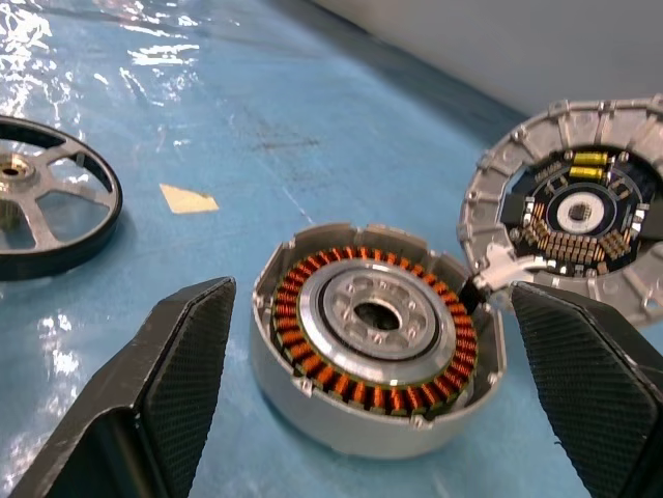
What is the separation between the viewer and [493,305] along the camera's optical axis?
0.160 metres

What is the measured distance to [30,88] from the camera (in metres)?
0.280

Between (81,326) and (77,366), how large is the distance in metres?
0.018

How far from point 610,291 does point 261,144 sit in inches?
9.26

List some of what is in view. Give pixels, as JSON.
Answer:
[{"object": "spoked rotor", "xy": [40, 197]}]

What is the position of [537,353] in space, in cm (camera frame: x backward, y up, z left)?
(-9.1, -2.3, -4.8)

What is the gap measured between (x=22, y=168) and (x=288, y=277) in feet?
0.400

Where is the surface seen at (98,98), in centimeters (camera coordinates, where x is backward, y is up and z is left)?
(-29.6, 11.4, 16.7)

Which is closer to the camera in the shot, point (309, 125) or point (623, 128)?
point (623, 128)

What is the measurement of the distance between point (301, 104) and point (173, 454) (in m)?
0.350

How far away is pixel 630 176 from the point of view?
15.0 cm

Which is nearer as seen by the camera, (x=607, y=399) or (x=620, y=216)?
(x=607, y=399)

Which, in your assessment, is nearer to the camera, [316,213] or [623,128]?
[623,128]

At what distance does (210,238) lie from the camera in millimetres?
209

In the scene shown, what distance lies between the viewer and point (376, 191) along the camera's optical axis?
28.4cm

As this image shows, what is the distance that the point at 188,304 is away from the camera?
79mm

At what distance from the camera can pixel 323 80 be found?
43.6 cm

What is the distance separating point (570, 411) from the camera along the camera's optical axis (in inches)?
3.07
